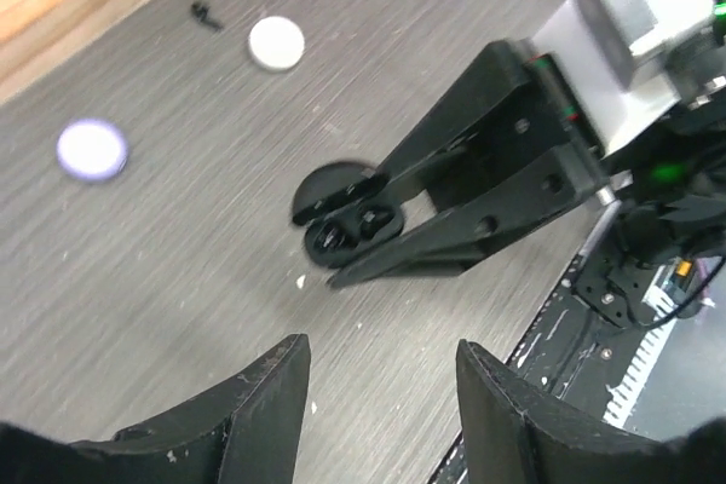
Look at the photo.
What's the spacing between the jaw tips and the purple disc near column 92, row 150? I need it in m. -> 0.345
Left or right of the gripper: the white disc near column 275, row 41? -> left
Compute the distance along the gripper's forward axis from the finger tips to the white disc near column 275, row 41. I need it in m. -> 0.377
